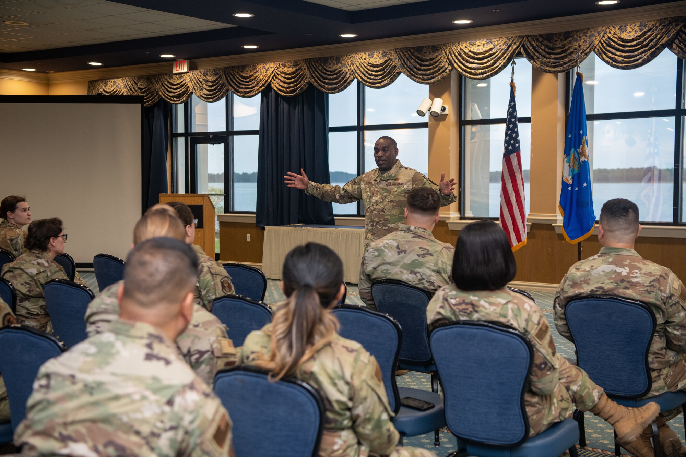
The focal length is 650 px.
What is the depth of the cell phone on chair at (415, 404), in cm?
280.1
